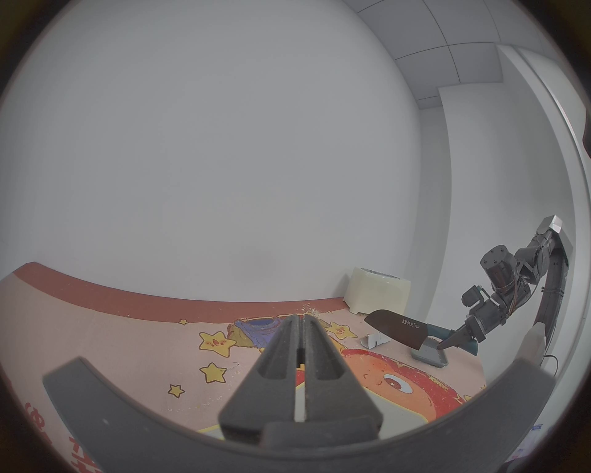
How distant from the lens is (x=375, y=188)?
28.51 inches

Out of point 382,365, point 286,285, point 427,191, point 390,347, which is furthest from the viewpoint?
point 427,191

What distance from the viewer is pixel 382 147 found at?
729 mm

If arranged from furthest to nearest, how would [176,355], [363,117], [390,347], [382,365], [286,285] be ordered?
1. [363,117]
2. [286,285]
3. [390,347]
4. [382,365]
5. [176,355]

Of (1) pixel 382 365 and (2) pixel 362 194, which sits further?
(2) pixel 362 194

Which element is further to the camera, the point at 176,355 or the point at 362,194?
the point at 362,194

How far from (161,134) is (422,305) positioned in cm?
170.3

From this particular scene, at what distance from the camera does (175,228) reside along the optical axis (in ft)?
0.977

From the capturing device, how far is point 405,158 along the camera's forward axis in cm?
92.5

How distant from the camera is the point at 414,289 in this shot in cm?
108.5

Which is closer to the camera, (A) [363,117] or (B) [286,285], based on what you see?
(B) [286,285]

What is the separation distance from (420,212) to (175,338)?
1599 millimetres

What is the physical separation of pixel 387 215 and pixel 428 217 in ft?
1.998

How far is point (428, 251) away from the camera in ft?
3.388

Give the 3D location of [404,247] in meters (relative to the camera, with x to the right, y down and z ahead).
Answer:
(0.842, 0.095, 1.069)

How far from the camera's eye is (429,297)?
95.7 cm

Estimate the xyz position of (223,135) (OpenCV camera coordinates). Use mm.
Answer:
(-171, -242, 327)

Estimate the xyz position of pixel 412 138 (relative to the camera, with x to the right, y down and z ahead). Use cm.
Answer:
(100.4, -81.8, 102.1)

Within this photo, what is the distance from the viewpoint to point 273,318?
368mm

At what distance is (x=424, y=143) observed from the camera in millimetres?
1090

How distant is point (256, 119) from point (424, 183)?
1.428m

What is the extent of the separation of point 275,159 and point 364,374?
0.536 meters

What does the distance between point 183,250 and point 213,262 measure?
0.075 metres
